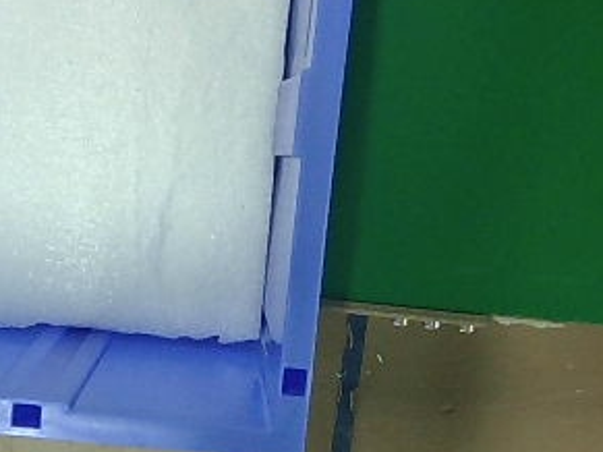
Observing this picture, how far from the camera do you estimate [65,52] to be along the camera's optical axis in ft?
1.396

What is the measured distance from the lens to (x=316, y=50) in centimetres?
33.1

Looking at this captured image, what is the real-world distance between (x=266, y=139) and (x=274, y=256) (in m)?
0.061

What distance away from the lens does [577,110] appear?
0.409m

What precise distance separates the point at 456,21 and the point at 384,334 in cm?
15.9

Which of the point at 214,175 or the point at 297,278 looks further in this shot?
the point at 214,175

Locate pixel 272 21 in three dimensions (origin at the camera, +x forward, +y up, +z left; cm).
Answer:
(43.2, 9.0, 1.3)

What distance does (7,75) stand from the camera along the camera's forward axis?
424mm

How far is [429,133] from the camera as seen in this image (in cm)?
40.4

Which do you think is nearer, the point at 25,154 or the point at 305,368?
the point at 305,368

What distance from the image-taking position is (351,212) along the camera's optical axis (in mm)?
402

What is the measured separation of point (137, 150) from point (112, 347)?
90 millimetres

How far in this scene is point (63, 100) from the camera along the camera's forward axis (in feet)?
1.400

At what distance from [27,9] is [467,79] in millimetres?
193

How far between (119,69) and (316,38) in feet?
0.426

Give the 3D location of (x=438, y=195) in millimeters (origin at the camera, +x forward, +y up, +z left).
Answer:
(406, 12, -56)

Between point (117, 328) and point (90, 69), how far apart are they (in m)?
0.119

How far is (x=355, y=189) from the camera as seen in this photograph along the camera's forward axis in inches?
15.82

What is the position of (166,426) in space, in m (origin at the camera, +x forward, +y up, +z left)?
(0.338, -0.072, 0.048)

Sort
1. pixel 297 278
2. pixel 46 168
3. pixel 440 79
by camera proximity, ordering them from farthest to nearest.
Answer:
pixel 46 168 → pixel 440 79 → pixel 297 278

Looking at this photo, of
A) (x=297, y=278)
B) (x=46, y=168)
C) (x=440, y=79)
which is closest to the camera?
(x=297, y=278)

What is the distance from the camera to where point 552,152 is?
40.9cm
